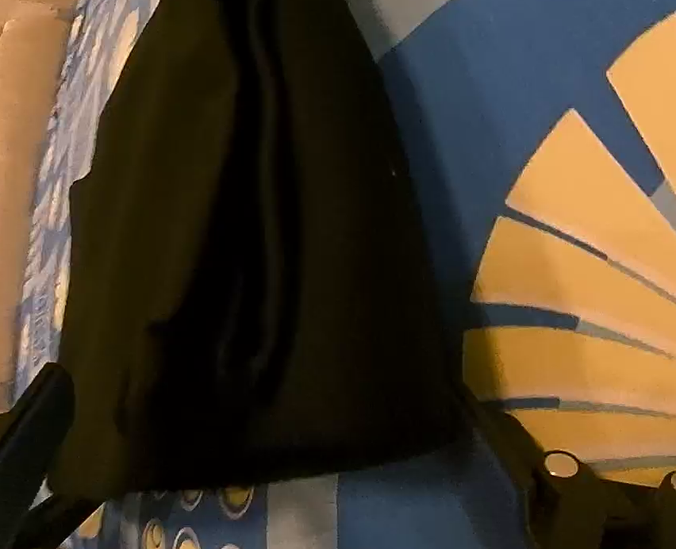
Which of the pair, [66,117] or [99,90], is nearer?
[99,90]

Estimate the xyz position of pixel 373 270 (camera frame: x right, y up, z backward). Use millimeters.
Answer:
(7, 1, -101)

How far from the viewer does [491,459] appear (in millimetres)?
84

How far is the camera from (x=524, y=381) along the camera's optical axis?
9.6 cm

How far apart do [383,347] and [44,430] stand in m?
0.07

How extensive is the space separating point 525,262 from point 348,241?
39mm

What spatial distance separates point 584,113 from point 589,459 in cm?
6.9

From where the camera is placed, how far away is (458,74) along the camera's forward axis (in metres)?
0.12

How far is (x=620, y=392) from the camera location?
0.08m

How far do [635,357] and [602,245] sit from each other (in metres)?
0.02

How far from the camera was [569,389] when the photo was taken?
88 mm

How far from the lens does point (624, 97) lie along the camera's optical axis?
0.08 meters

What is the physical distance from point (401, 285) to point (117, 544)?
0.30 metres

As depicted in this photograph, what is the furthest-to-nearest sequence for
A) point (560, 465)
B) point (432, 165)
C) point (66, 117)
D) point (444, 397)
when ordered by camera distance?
point (66, 117) → point (432, 165) → point (444, 397) → point (560, 465)

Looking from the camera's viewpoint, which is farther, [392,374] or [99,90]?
[99,90]

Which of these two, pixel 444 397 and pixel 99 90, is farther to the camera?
pixel 99 90

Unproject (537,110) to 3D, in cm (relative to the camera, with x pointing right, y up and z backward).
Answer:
(4.7, 3.5, -10.0)

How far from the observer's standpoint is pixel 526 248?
10.1 cm

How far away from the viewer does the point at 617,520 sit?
0.216 ft

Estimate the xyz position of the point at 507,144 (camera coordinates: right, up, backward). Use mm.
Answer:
(40, 29, -107)

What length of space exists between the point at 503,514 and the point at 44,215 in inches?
44.51

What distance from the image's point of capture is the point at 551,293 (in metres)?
0.10

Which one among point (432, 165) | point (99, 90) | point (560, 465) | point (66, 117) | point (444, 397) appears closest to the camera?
point (560, 465)
